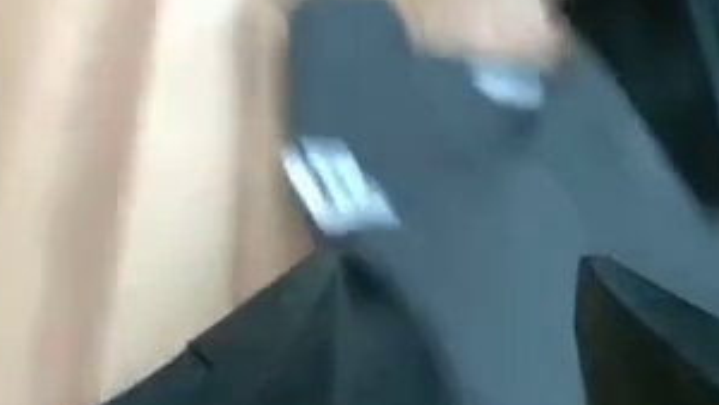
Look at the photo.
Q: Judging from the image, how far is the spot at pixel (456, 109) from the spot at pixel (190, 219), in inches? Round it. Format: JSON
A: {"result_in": 5}
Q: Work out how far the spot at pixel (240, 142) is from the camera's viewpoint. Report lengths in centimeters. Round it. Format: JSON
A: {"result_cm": 33}
